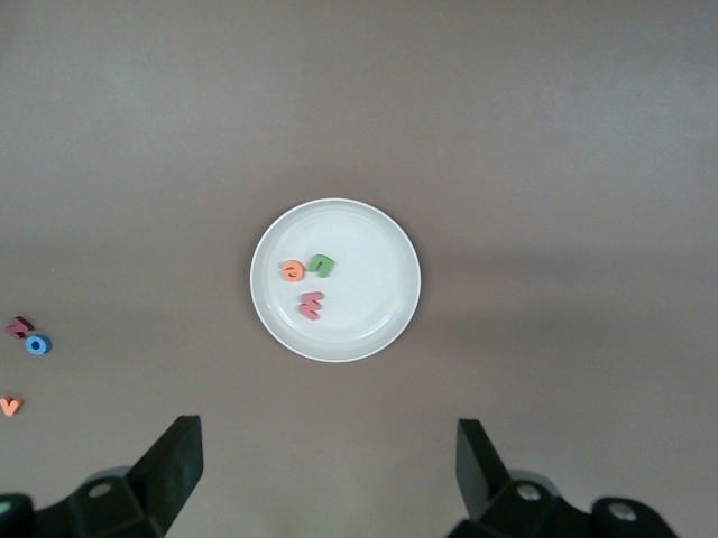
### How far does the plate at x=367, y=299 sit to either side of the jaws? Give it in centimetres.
right: 2 centimetres

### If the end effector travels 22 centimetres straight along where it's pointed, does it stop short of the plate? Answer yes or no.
yes

